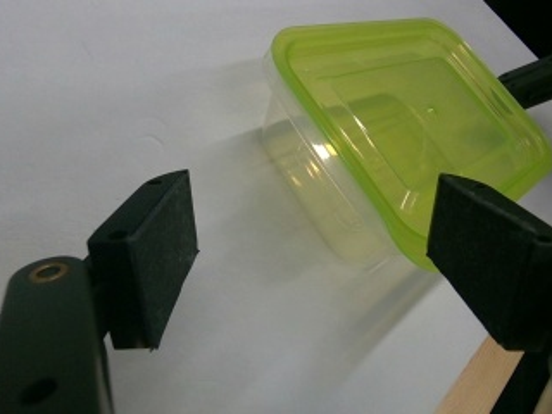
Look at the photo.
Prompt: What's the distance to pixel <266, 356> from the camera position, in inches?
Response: 5.4 in

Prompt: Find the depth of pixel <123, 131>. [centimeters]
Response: 15.8 cm

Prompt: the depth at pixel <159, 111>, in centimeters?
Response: 17.2 cm

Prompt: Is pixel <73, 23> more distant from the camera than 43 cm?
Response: no

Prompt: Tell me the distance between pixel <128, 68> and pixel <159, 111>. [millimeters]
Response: 27 mm

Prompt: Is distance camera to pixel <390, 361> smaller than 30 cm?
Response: yes

